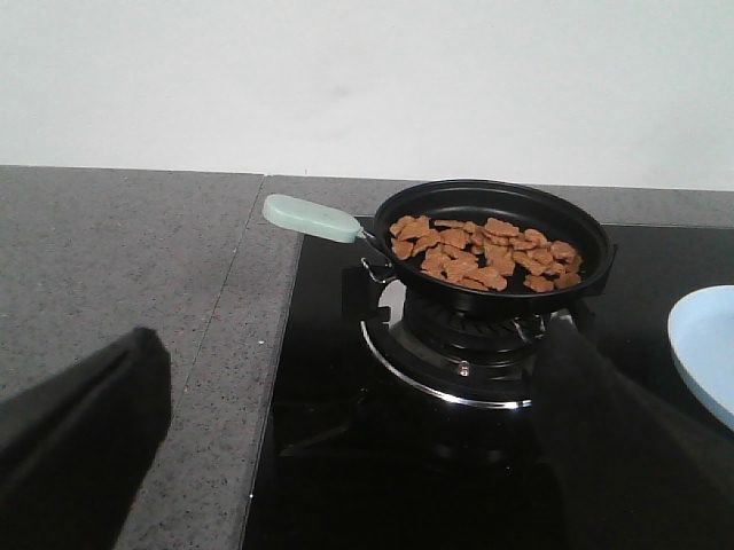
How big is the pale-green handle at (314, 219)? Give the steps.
Physical size ≈ 6.4 cm
Edge pixels: (264, 206), (359, 232)
Size in the image = √((359 - 264)² + (232 - 206)²) = 98 px
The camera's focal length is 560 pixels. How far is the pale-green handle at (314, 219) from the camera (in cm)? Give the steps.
Distance from the camera = focal length · physical size / size in the image = 560 · 6.4 / 98 = 36.6 cm
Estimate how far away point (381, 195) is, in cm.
63.8
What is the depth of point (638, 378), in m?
0.401
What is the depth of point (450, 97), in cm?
62.3
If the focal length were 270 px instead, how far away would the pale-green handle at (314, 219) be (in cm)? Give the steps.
Distance from the camera = focal length · physical size / size in the image = 270 · 6.4 / 98 = 17.6 cm
